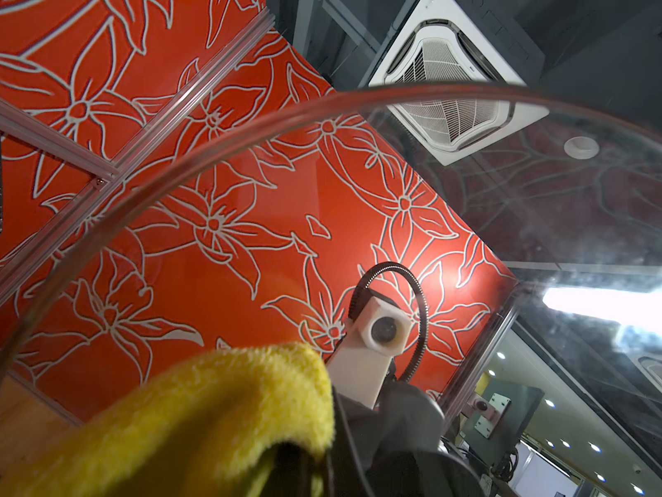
measured depth of the spot at column 42, row 252: 57.4cm
more distant: the spot at column 284, row 418 or the spot at column 305, row 158: The spot at column 305, row 158
sensor-to-spot at column 114, row 42 distance: 41.6cm
front-most of the spot at column 254, row 323, the spot at column 412, row 170: The spot at column 254, row 323
spatial distance the spot at column 412, row 170 to the spot at column 305, row 158: 31.0cm
the spot at column 68, row 382 depth estimate: 60.0cm
